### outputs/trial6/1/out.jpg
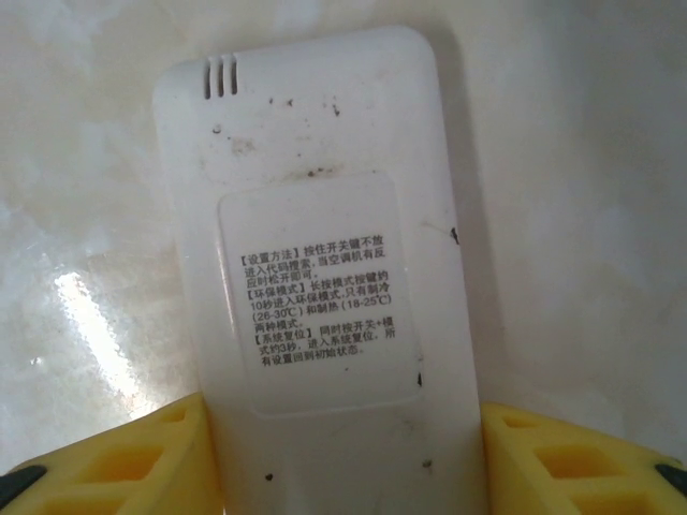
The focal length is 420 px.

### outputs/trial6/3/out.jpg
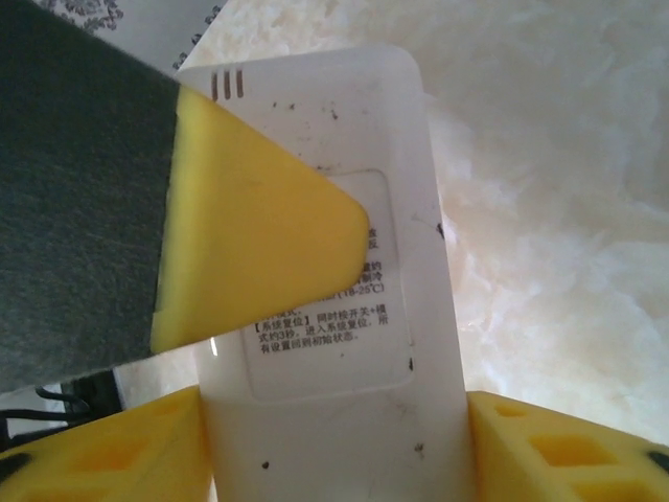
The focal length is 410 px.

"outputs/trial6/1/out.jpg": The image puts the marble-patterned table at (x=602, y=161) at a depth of 0.091 metres.
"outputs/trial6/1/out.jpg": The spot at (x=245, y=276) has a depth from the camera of 0.075 metres.
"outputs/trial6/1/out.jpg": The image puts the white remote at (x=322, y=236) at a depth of 0.074 metres.
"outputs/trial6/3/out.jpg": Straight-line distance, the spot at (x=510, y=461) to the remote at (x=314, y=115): 0.071 metres.
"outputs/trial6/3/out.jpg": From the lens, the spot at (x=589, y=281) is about 0.176 metres away.
